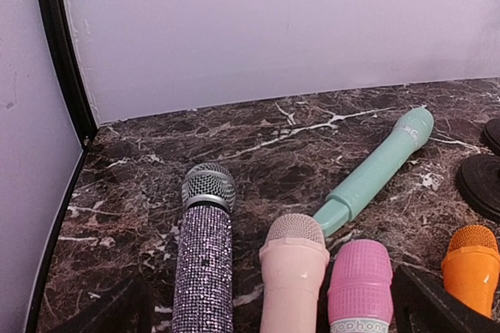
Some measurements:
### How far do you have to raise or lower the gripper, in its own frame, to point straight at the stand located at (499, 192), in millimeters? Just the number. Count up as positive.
-66

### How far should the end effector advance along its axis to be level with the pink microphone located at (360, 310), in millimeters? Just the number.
28

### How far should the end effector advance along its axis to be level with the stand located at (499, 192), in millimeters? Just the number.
132

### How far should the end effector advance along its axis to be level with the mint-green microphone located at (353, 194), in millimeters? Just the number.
138

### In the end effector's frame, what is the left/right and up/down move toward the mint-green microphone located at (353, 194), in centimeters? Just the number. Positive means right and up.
+7.1, -5.9

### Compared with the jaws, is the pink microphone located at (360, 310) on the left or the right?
right

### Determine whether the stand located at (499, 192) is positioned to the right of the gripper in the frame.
Yes

